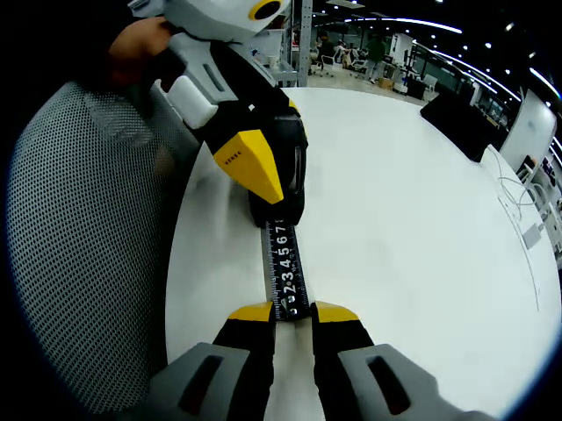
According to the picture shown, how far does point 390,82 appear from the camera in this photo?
310.7 centimetres

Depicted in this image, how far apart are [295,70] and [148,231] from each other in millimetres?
1073

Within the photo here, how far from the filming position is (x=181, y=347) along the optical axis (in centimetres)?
9.9

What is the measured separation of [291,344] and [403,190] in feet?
0.669

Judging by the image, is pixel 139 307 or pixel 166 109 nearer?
pixel 139 307

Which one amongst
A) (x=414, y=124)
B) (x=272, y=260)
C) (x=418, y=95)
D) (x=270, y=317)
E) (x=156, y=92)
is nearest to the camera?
(x=270, y=317)

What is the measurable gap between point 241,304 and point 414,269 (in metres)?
0.153

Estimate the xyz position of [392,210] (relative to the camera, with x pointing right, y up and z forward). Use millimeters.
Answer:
(112, 7, 177)

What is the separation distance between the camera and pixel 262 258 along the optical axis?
147 mm

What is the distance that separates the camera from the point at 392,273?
0.451 ft

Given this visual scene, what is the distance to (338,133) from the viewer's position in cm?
26.4

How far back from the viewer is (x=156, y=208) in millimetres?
158

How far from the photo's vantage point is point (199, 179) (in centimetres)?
20.1

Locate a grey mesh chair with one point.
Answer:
(89, 246)

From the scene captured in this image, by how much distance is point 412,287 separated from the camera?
128 mm

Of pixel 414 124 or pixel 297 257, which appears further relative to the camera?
pixel 414 124

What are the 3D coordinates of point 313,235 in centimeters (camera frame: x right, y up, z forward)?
(2.2, -1.6, 16.0)

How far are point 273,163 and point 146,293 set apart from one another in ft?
0.497
